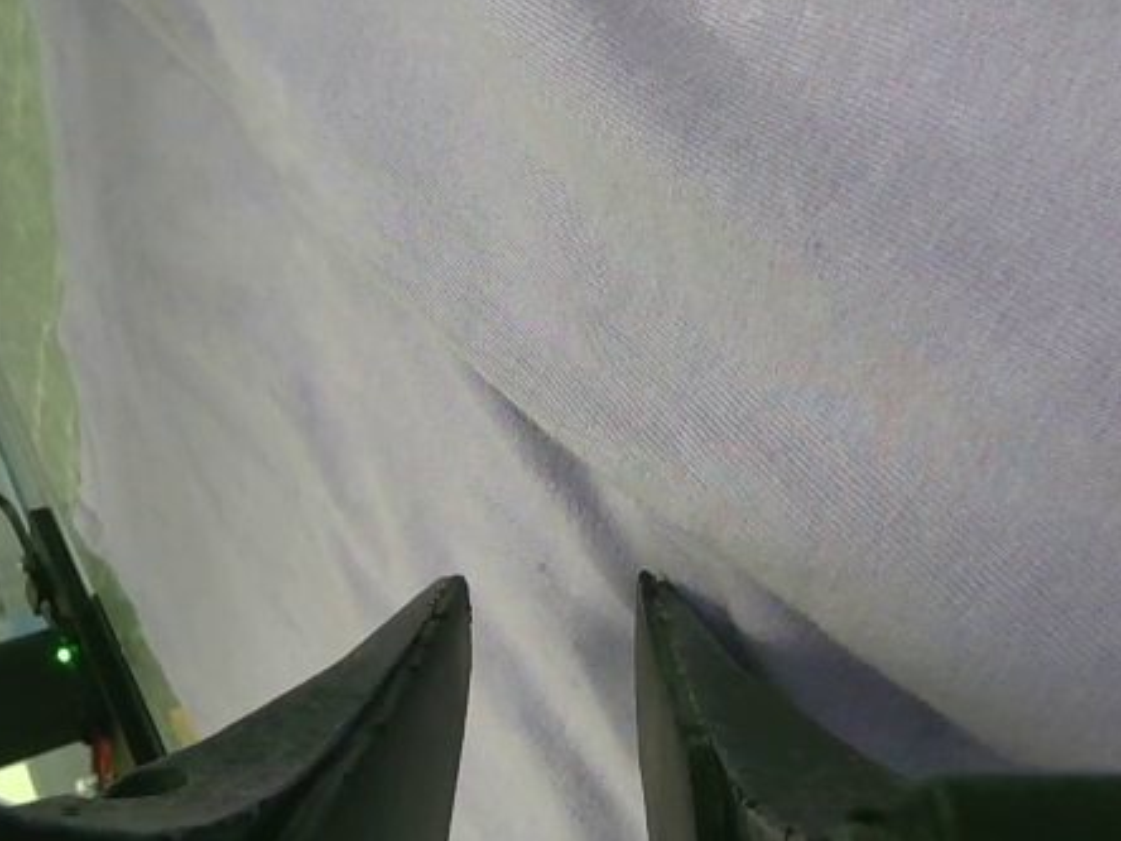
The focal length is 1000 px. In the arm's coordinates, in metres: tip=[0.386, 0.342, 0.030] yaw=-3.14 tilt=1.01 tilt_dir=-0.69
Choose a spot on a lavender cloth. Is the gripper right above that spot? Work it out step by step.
Lavender cloth: pixel (864, 256)
Where the gripper would land: (619, 577)
Gap right in the image ≈ 0.041 m
Gap up in the image ≈ 0.053 m
Image right, in the arm's axes = (cos(yaw), sin(yaw)) = (cos(-3.14), sin(-3.14)) = (-1.000, -0.002)
Image up, in the arm's axes = (-sin(yaw), cos(yaw)) = (0.002, -1.000)
Move = gap right · image right + gap up · image up = 0.041 · (-1.000, -0.002) + 0.053 · (0.002, -1.000) = (-0.041, -0.053) m
Target = tip + move = (0.386, 0.342) + (-0.041, -0.053) = (0.345, 0.289) m
Distance to move = √((-0.041)² + (-0.053)²) = 0.067 m
Lined up (within 0.02 m)? 0.067 ≥ 0.02, so no
